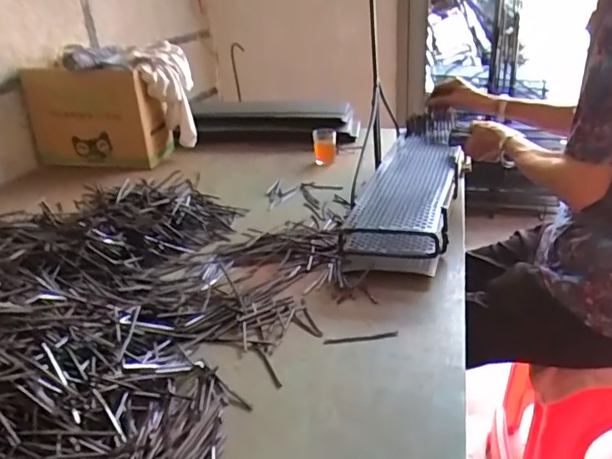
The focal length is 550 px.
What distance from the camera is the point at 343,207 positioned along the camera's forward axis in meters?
1.096

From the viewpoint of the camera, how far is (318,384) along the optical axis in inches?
24.19

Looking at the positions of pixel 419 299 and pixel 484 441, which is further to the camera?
pixel 484 441

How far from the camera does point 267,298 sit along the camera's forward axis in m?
0.812

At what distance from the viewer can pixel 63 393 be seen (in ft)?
1.866

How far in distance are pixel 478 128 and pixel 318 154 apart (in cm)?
44.2

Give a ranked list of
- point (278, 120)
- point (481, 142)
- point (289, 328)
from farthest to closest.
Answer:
point (278, 120) → point (481, 142) → point (289, 328)

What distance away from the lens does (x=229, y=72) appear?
255.5cm

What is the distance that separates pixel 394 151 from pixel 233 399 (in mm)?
779

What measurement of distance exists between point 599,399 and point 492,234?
1680mm

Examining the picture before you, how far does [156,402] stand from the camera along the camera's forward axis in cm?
61.5

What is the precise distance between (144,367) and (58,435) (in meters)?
0.118

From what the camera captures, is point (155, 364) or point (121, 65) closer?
point (155, 364)

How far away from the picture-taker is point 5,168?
1.386 m

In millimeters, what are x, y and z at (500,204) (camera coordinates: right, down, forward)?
(953, -124, 2625)

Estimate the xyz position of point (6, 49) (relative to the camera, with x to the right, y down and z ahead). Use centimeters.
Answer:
(-70.5, -42.5, 134.8)

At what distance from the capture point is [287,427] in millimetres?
565

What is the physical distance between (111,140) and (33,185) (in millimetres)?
208

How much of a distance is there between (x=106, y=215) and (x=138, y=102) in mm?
552

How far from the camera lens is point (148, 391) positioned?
62.2 centimetres

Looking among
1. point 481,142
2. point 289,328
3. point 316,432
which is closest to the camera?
point 316,432

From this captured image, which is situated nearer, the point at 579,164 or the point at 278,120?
the point at 579,164

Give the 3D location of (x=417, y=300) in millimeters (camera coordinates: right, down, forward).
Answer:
(163, 103, 789)
